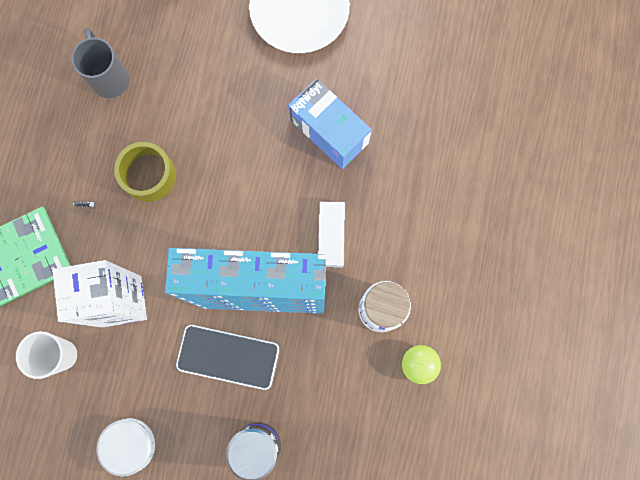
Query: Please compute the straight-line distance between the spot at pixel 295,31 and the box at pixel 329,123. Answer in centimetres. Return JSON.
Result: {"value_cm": 21.5}
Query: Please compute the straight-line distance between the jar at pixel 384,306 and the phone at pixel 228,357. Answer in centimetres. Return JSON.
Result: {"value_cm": 28.0}
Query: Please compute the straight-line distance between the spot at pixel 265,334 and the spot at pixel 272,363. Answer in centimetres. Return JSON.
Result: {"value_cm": 4.9}
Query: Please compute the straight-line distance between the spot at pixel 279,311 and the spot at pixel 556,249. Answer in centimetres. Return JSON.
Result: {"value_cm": 47.6}
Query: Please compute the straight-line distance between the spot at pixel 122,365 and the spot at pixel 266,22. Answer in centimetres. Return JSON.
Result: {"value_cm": 63.9}
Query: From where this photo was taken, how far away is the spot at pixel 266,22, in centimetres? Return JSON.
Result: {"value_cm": 121.2}
